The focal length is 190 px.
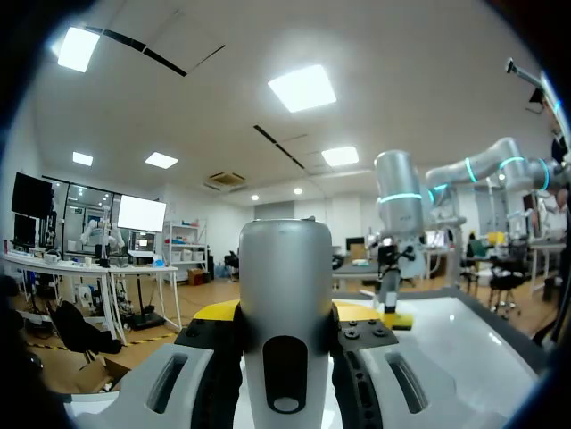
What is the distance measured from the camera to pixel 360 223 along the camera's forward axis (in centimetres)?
481.9

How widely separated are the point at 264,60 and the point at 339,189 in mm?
4031

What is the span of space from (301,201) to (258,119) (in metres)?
3.50

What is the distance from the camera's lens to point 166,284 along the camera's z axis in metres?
3.56

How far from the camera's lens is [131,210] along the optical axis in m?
1.52

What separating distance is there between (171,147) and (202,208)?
2526mm

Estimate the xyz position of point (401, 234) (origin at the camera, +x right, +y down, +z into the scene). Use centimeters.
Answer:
(23.2, 2.8, 34.4)

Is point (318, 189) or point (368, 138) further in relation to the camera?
point (318, 189)

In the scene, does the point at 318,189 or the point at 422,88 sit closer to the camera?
the point at 422,88

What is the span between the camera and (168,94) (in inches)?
58.83

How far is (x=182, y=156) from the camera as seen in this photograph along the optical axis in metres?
3.01

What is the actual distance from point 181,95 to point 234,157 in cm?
175.9

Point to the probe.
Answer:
(285,269)

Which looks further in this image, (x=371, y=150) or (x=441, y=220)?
(x=371, y=150)

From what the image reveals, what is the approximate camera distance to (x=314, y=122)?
2.37 meters

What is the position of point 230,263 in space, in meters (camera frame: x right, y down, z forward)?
(-1.586, 1.125, 4.805)

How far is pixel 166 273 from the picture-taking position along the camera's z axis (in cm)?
386.0

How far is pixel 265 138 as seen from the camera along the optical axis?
276.6 cm

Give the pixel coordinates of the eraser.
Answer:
[398,320]
